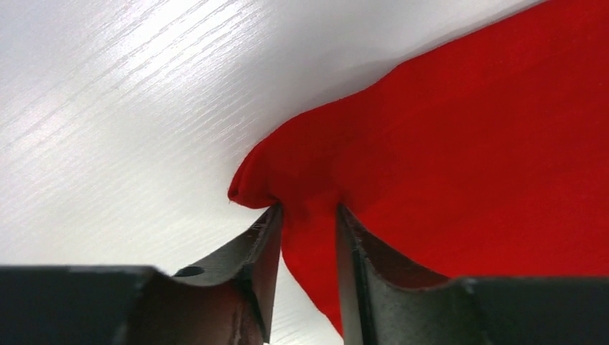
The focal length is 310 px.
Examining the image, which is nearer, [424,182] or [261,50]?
[261,50]

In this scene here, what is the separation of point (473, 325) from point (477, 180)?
0.448 ft

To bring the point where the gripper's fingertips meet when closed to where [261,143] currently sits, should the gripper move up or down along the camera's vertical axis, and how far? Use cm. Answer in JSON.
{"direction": "up", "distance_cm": 3.1}

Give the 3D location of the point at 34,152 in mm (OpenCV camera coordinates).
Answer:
(-114, -9, 126)

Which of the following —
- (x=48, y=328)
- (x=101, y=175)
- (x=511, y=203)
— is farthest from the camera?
(x=511, y=203)

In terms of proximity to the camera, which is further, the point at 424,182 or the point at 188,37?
the point at 424,182

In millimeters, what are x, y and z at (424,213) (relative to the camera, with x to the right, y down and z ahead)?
(58, 19, 158)

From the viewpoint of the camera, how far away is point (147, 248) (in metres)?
0.157

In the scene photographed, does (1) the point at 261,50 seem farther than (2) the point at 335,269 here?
No

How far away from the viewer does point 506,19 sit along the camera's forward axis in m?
0.116

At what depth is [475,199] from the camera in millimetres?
157

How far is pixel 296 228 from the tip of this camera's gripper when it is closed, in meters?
0.012

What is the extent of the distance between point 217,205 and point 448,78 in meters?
0.116

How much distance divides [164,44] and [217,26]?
21 mm

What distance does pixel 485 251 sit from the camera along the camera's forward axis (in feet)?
0.583

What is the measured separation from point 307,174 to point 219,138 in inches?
1.63

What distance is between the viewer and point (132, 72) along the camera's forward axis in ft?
0.376

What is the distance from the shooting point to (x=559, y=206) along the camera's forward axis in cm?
16.6

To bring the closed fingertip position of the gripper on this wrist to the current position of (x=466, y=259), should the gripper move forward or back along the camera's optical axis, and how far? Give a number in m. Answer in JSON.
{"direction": "forward", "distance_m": 0.030}

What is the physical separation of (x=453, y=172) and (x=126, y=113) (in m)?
0.145

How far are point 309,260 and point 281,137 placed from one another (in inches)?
2.87

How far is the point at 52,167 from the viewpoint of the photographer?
5.14 inches

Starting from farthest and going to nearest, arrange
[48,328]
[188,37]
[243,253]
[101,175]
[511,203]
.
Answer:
1. [511,203]
2. [101,175]
3. [188,37]
4. [243,253]
5. [48,328]

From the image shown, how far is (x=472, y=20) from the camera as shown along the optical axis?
0.116m

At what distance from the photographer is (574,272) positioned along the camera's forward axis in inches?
7.71

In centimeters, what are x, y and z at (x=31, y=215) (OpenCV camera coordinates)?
(-12.8, 1.9, 14.1)

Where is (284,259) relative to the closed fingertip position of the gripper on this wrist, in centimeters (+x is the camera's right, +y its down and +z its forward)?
(-1.2, 2.8, 1.7)
